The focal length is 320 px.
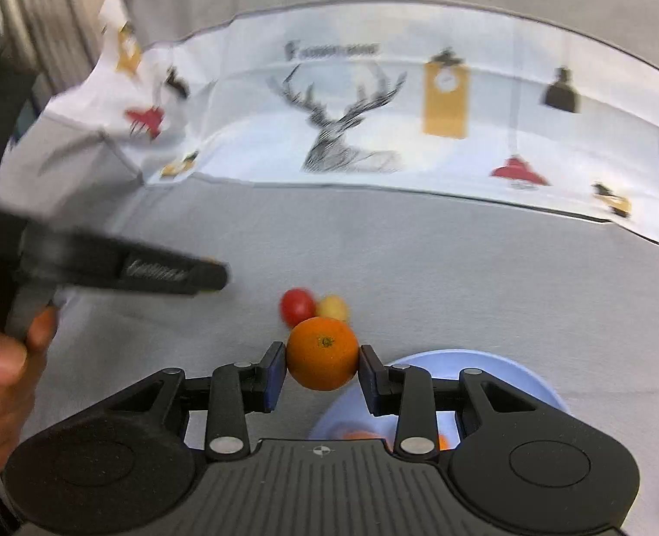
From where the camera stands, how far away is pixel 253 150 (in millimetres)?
422

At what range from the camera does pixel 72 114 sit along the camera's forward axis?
27.3 centimetres

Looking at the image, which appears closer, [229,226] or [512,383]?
[512,383]

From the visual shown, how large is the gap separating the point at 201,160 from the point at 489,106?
41.2cm

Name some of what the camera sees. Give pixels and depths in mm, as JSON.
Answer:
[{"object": "light blue plate", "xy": [512, 370], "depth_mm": 193}, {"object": "red fruit", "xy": [297, 306], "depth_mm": 254}]

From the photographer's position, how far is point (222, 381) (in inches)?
3.40

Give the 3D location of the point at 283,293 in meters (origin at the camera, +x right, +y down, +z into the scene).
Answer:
(-0.040, 0.022, 0.283)

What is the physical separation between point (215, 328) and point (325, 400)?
11.4 cm

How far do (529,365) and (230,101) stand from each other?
20.21 inches

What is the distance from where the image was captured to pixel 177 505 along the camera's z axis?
0.04 meters

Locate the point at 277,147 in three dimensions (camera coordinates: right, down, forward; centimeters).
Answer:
(-7.1, -16.5, 42.2)

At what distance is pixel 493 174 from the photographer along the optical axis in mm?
347

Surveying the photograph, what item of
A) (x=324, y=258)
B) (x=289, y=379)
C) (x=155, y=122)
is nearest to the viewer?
(x=289, y=379)

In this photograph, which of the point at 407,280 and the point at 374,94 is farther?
the point at 374,94

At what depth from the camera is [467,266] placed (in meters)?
0.28

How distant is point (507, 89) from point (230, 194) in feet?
1.26

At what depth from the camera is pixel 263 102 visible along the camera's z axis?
1.437 ft

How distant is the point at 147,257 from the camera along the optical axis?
4.25 inches
